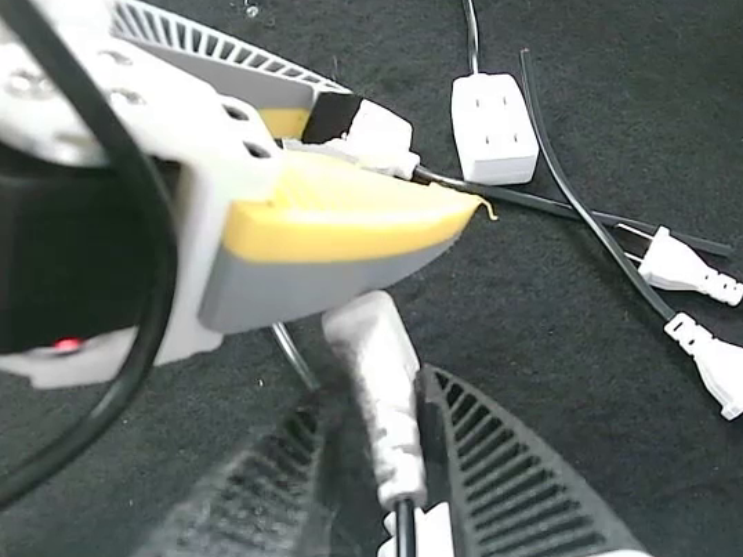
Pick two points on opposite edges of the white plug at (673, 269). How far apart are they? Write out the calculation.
Actual size ≈ 1.9 cm
Opposite edges: (661, 287), (690, 248)
Size in pixels = √((690 - 661)² + (287 - 248)²) = 49 px
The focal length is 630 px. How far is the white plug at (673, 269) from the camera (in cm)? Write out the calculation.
Distance = focal length × actual size / size in pixels = 630 × 1.9 / 49 = 24.4 cm
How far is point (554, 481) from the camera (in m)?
0.095
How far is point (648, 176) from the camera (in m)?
0.270
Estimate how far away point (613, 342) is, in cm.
22.9
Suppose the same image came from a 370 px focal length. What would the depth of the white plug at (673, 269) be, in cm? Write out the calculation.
Distance = focal length × actual size / size in pixels = 370 × 1.9 / 49 = 14.3 cm
